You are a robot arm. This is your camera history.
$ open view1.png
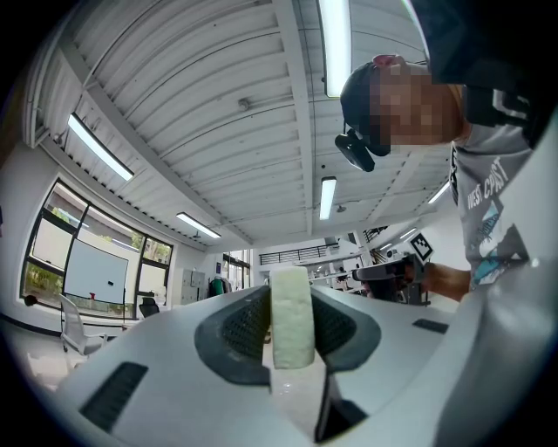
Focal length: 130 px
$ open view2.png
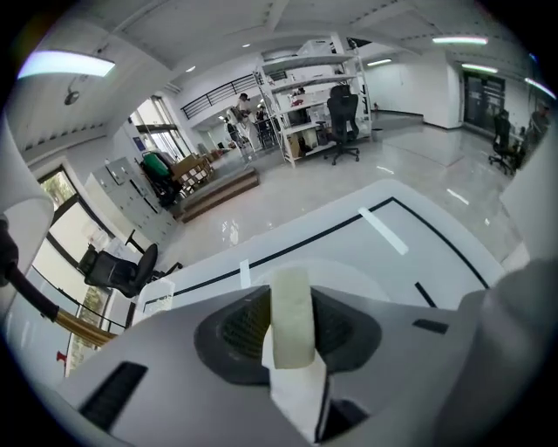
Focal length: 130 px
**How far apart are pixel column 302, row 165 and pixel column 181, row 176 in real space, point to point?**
9.3 feet

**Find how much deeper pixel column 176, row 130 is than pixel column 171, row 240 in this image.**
6.9 feet

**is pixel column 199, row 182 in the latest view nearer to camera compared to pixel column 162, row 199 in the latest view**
no

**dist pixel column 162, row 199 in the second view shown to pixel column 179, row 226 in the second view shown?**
2.3 feet

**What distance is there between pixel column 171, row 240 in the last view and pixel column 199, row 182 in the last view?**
5.6 feet

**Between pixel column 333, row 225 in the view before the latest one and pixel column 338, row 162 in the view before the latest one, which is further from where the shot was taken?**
pixel column 333, row 225 in the view before the latest one

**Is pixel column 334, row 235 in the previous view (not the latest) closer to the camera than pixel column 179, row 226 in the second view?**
no

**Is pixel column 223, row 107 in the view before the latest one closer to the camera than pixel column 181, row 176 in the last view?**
yes

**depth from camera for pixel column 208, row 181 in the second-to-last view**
6.2 feet

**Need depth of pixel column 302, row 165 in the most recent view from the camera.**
8.2 feet

